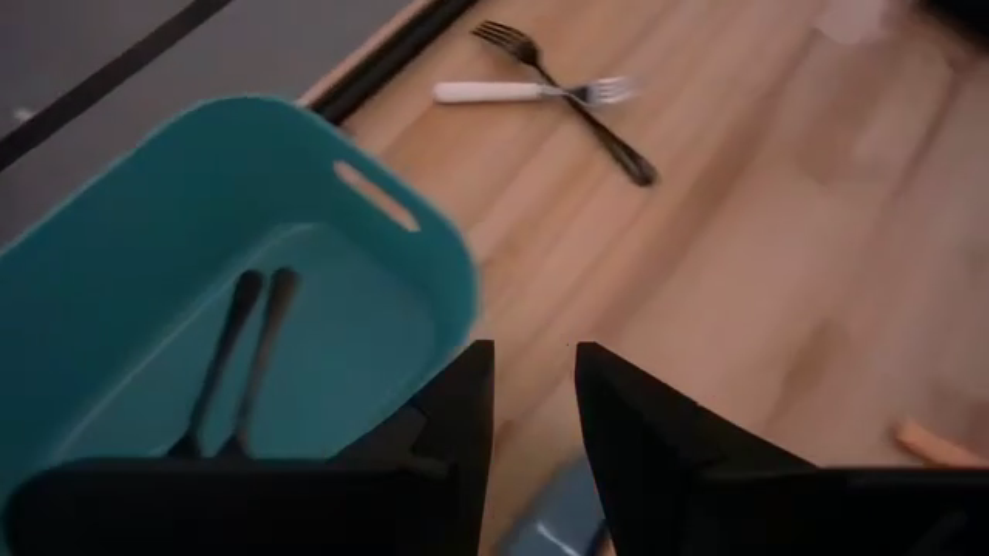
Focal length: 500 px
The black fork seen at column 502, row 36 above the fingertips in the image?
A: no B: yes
B
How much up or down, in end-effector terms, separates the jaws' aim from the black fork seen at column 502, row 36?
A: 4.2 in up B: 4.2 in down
A
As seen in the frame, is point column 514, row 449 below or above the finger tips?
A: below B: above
A
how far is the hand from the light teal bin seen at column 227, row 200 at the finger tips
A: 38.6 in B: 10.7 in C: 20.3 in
B
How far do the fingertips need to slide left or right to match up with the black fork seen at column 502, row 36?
0.3 in to the left
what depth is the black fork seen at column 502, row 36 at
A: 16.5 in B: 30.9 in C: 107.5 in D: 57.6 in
A
